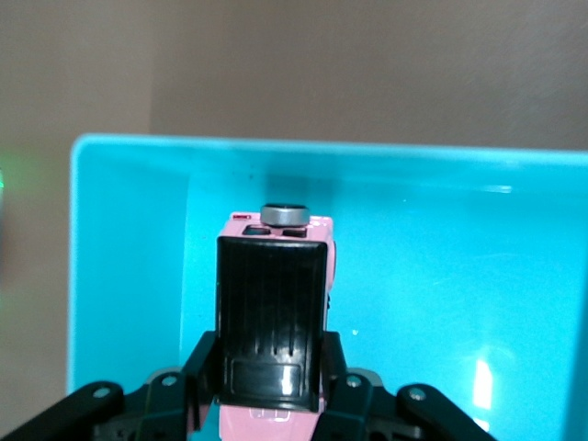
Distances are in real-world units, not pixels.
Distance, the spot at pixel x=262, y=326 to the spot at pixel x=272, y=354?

0.5 inches

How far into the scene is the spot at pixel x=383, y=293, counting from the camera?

9.7 inches

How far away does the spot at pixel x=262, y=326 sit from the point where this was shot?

5.6 inches

